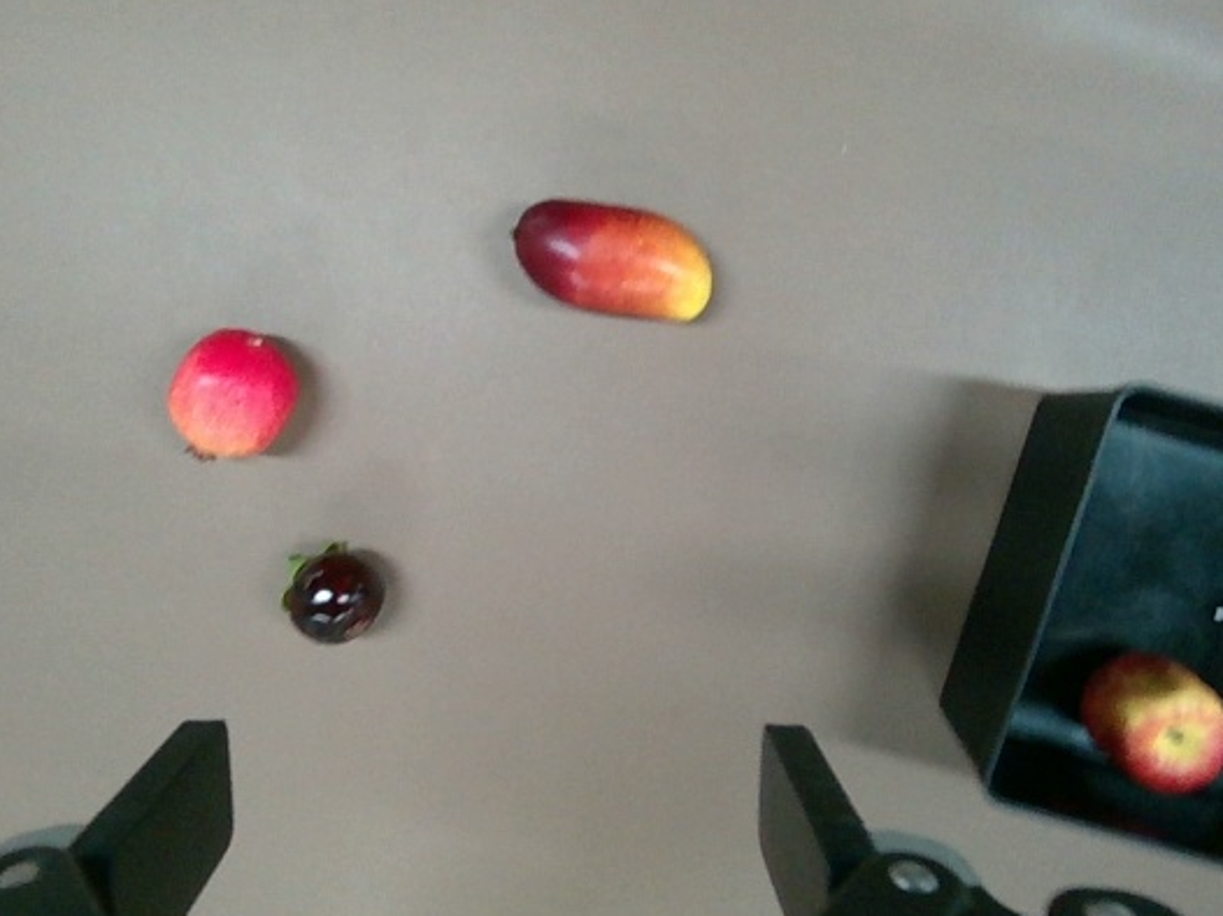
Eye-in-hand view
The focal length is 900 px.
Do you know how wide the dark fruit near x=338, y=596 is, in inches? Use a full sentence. In reality, the dark fruit near x=338, y=596 is 2.3 inches wide.
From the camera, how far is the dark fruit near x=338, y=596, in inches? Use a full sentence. The dark fruit near x=338, y=596 lies at roughly 22.2 inches from the camera.
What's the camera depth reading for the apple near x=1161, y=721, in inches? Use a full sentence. Along the camera's viewing axis, the apple near x=1161, y=721 is 20.2 inches out.
